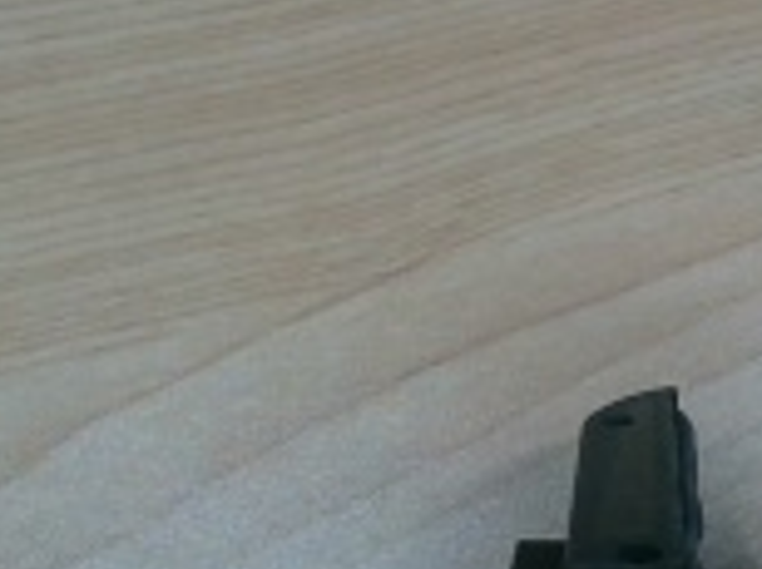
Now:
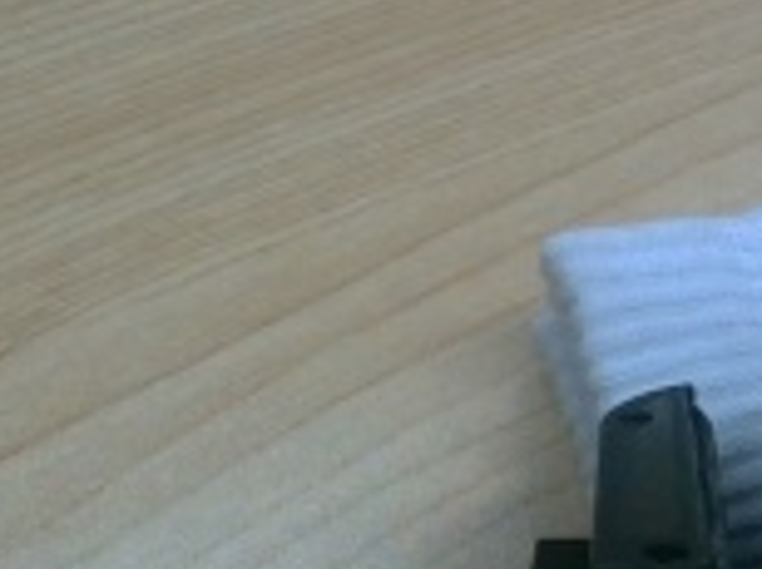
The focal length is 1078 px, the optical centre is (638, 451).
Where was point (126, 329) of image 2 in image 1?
[543, 251]
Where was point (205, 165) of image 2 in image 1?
[614, 96]
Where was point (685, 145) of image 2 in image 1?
out of view
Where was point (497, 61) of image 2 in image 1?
out of view
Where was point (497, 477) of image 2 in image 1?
out of view
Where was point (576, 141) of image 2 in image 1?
out of view
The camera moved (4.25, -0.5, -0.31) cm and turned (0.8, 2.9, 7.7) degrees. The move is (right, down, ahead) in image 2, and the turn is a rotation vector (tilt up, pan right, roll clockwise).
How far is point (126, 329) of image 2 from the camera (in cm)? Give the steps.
Match in image 1: (543, 251)
Lens distortion: small
Without the rotation = (543, 251) rotated by (-0.8, -2.9, -7.7) degrees = (463, 284)
Shift in x = 463 - 126 = 337 px
Pixels from centre = 463 - 638 = -175 px
Depth = (focal length * move right - pixels from centre * move ahead) / shift = (1078 * 4.25 - (-175) * (-0.31)) / 337 = (4581.5 - 54.25) / 337 = 4527.25 / 337 = 13.4 cm
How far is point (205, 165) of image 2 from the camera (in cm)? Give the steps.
Match in image 1: (614, 96)
Lens distortion: small
Without the rotation = (614, 96) rotated by (-0.8, -2.9, -7.7) degrees = (513, 121)
Shift in x = 513 - 205 = 308 px
Pixels from centre = 513 - 638 = -125 px
Depth = (focal length * move right - pixels from centre * move ahead) / shift = (1078 * 4.25 - (-125) * (-0.31)) / 308 = (4581.5 - 38.75) / 308 = 4542.75 / 308 = 14.7 cm
